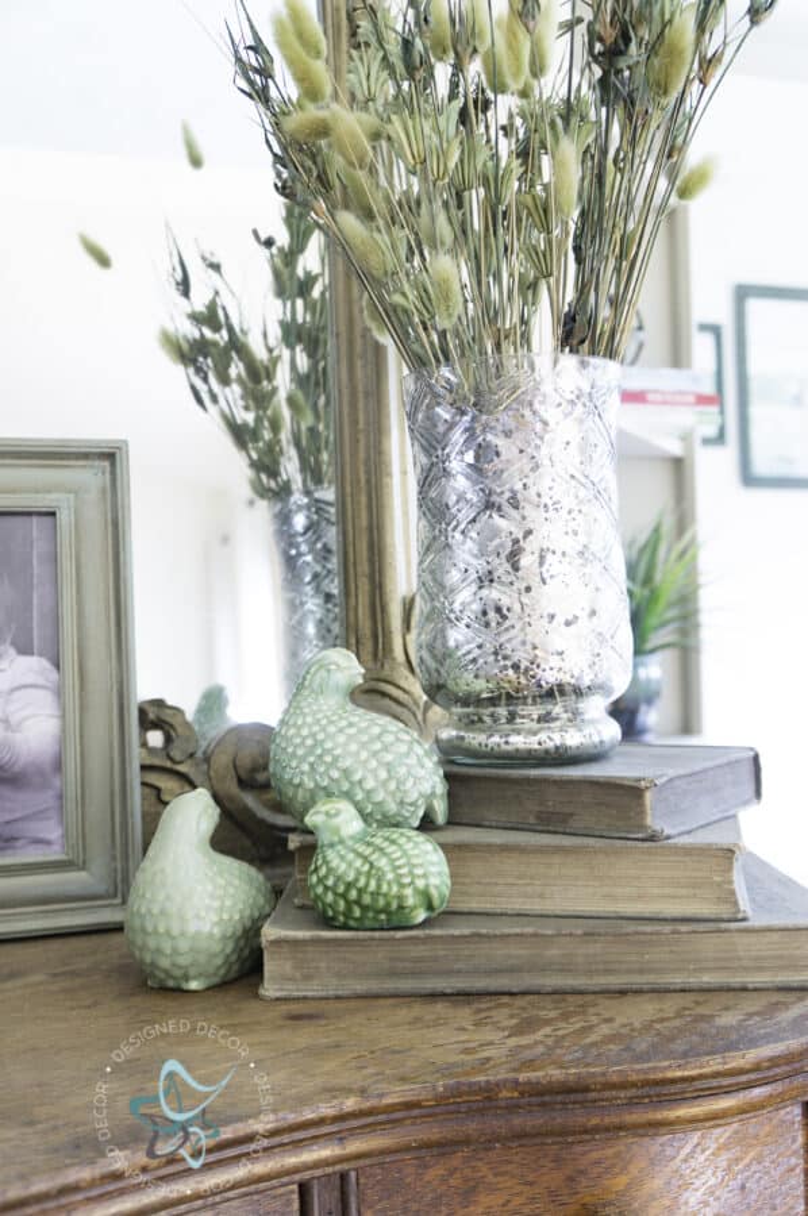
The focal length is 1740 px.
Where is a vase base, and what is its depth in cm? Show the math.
Location: (528, 738)
Edges: (435, 742), (619, 734)
Size in the image = √((619 − 435)² + (742 − 734)²) = 184 px
True size ≈ 10.3 cm
Depth = focal length × true size / size in the image = 1740 × 10.3 / 184 = 97.4 cm
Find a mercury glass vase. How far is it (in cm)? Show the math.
Location: (519, 558)
Edges: (511, 364), (527, 761)
Size in the image = √((527 − 511)² + (761 − 364)²) = 397 px
True size ≈ 22.1 cm
Depth = focal length × true size / size in the image = 1740 × 22.1 / 397 = 96.9 cm
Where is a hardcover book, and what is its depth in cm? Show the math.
Location: (581, 873)
Edges: (297, 865), (739, 877)
Size in the image = √((739 − 297)² + (877 − 865)²) = 442 px
True size ≈ 22.8 cm
Depth = focal length × true size / size in the image = 1740 × 22.8 / 442 = 89.8 cm
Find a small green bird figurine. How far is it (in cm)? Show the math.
Location: (195, 903)
Edges: (189, 795), (200, 989)
Size in the image = √((200 − 189)² + (989 − 795)²) = 194 px
True size ≈ 10.2 cm
Depth = focal length × true size / size in the image = 1740 × 10.2 / 194 = 91.5 cm
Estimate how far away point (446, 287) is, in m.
0.910
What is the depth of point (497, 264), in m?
0.953
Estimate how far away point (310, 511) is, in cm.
114.3
